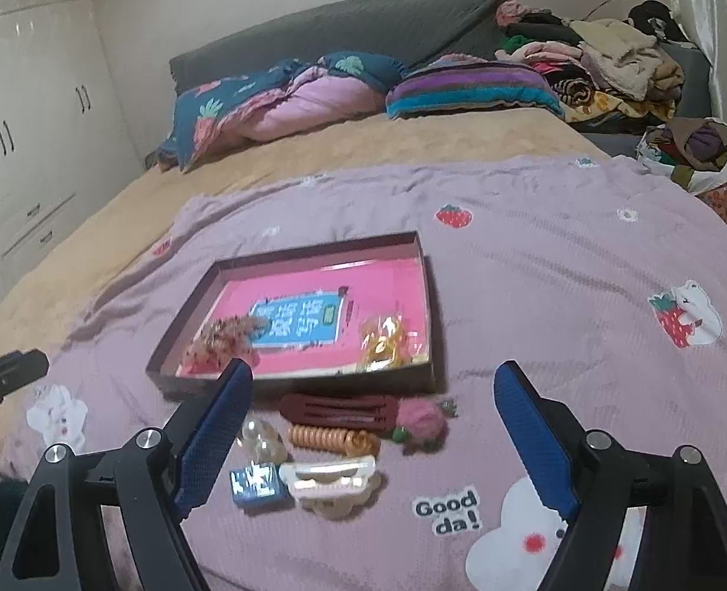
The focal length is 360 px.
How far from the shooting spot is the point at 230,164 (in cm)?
120.3

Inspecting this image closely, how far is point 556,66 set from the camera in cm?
118.9

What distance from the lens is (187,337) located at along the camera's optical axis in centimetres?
42.4

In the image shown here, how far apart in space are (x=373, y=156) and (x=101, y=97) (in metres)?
2.642

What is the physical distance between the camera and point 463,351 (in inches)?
13.03

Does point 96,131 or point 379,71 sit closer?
point 379,71

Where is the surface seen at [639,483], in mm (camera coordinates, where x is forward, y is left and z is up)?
(55, -61, -44)

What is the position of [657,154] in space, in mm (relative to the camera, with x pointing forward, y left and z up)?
(1022, -1203, 553)

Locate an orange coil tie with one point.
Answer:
(320, 438)

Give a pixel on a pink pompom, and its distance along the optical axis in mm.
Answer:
[424, 417], 260 mm

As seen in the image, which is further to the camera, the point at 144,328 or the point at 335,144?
the point at 335,144

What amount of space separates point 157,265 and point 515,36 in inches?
73.39

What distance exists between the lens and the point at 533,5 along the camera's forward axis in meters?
1.419

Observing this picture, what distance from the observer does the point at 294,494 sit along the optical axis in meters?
0.240

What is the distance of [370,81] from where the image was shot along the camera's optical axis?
1.215 meters

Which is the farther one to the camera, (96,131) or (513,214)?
(96,131)

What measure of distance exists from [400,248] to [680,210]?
462mm

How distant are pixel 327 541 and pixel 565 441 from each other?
8.82 inches

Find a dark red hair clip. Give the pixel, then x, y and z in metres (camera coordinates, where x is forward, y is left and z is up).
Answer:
[341, 408], at (0.302, 0.019, -0.098)

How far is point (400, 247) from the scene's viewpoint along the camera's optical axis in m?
0.476
